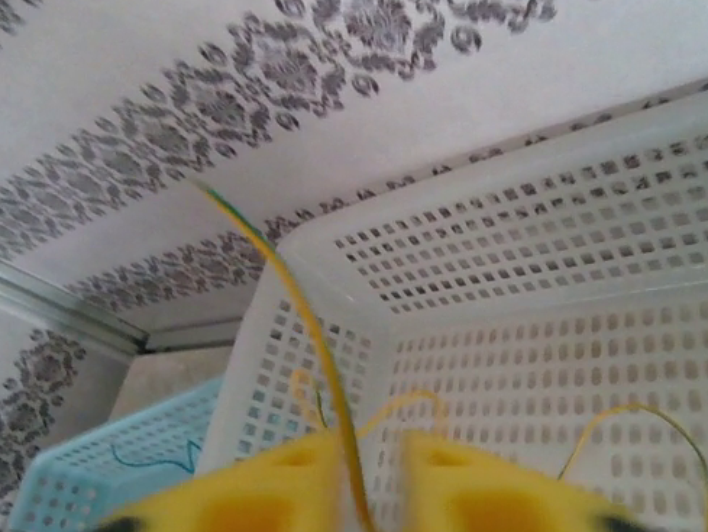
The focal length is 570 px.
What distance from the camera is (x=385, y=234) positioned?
0.362m

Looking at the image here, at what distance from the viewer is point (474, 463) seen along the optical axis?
78 millimetres

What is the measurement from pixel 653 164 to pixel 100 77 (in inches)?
11.98

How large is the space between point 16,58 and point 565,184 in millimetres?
321

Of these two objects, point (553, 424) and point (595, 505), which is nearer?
point (595, 505)

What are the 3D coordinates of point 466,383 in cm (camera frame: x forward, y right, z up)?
(36.5, 7.2, -7.4)

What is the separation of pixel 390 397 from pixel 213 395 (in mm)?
130

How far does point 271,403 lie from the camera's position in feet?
1.185

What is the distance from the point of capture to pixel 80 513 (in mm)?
550

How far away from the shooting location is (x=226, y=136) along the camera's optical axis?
35.4 centimetres

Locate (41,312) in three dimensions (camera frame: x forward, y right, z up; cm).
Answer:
(67.0, -36.4, -5.4)

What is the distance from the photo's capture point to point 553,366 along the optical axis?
13.07 inches

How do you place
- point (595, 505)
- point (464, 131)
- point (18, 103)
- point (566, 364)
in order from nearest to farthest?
1. point (595, 505)
2. point (464, 131)
3. point (566, 364)
4. point (18, 103)

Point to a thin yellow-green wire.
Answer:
[323,350]

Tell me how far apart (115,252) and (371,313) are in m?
0.281

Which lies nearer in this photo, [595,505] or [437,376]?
[595,505]

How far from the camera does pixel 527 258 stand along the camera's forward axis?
13.14 inches

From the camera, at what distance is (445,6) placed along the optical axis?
0.783 ft
